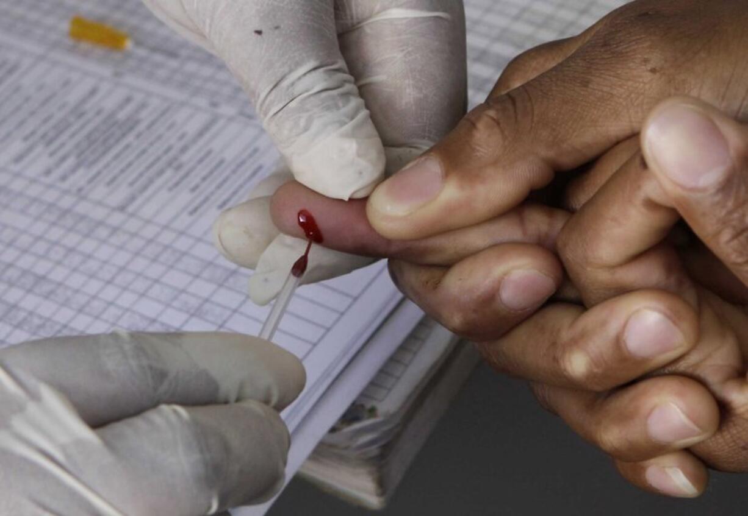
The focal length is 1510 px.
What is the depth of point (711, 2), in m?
0.362
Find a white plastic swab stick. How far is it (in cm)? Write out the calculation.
Pixel: (280, 306)
Opposite edges: (264, 338), (294, 275)
Apparent size = √((294 − 264)² + (338 − 275)²) = 70 px
True size ≈ 1.7 cm
Distance from the camera = focal length × true size ÷ apparent size = 1510 × 1.7 ÷ 70 = 36.7 cm
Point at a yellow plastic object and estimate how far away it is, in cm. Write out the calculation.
Pixel: (99, 33)
Opposite edges: (70, 25), (131, 44)
Apparent size = √((131 − 70)² + (44 − 25)²) = 64 px
True size ≈ 2.1 cm
Distance from the camera = focal length × true size ÷ apparent size = 1510 × 2.1 ÷ 64 = 49.5 cm
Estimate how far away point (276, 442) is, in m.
0.340
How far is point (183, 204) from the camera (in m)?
0.447
